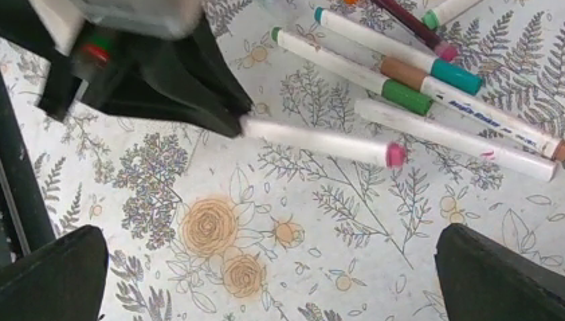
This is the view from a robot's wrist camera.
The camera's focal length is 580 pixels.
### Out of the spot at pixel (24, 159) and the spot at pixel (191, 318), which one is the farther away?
That would be the spot at pixel (24, 159).

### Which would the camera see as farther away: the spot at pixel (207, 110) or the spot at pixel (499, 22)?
The farther one is the spot at pixel (499, 22).

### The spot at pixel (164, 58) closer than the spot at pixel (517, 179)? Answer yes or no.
Yes

